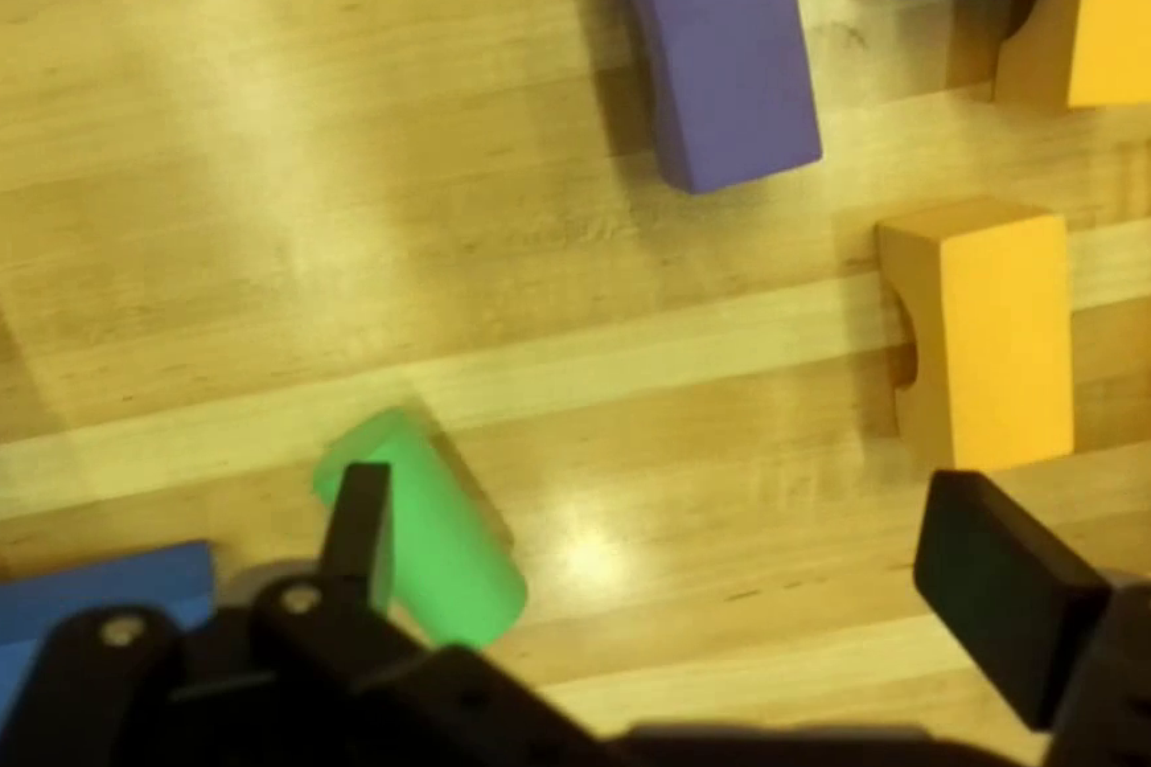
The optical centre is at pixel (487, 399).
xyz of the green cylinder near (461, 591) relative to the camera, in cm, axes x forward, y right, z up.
(30.2, -0.7, -6.1)

